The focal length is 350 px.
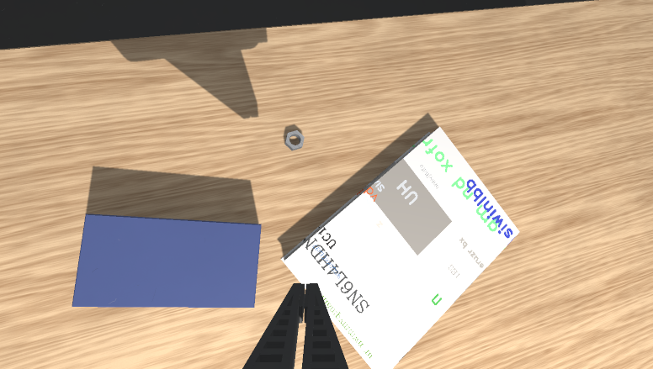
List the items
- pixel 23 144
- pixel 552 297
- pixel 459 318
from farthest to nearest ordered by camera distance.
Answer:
pixel 552 297
pixel 459 318
pixel 23 144

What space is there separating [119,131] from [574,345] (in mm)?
507

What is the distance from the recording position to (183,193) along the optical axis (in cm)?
30.7

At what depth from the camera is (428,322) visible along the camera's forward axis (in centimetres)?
32.3

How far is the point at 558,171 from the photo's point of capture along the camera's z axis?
1.320 ft

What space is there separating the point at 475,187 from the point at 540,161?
0.367ft

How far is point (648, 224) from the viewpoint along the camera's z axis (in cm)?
42.6

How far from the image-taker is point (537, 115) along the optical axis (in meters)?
0.404

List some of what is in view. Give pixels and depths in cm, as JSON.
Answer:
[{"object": "nut", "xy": [298, 136], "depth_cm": 33.1}, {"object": "book", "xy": [403, 250], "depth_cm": 32.5}, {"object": "box", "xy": [167, 263], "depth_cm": 25.7}]

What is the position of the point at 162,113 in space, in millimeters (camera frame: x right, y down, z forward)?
(-144, -62, 310)

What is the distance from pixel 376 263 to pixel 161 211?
19.3 centimetres

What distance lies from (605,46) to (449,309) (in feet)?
1.277

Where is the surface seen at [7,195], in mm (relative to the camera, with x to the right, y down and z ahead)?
(-249, 8, 277)

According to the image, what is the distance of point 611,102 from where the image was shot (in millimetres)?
432

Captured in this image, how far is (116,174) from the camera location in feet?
0.973

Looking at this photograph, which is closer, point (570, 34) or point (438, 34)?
point (438, 34)

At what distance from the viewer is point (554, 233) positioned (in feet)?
1.287

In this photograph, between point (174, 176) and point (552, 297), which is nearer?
point (174, 176)
